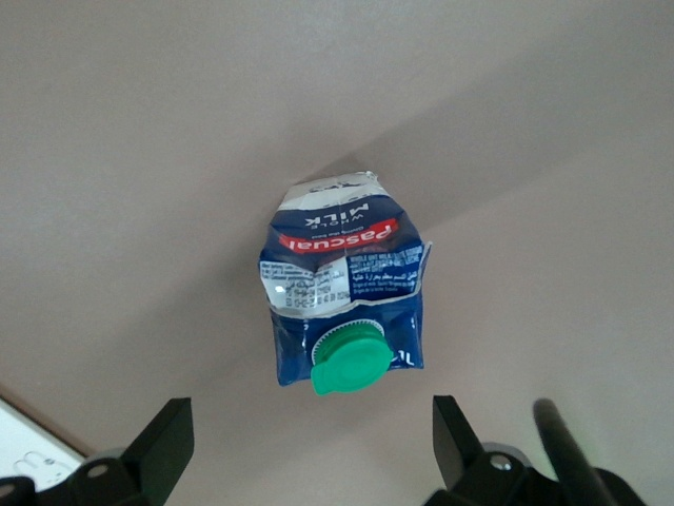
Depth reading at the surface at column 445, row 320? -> Roughly 0.401 m from the viewpoint.
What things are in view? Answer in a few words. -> A carton, black gripper fingers, a white panel corner
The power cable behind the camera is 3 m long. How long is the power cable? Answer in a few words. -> 3 m long
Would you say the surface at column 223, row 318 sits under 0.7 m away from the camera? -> Yes.
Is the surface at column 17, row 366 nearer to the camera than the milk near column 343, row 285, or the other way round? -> The nearer one is the milk near column 343, row 285.
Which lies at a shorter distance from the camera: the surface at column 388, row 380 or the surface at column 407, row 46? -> The surface at column 407, row 46 sits closer.
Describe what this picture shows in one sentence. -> A crumpled blue and white milk carton with a green cap is on a plain pale surface, with black gripper parts at the bottom edge.
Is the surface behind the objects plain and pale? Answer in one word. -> Yes
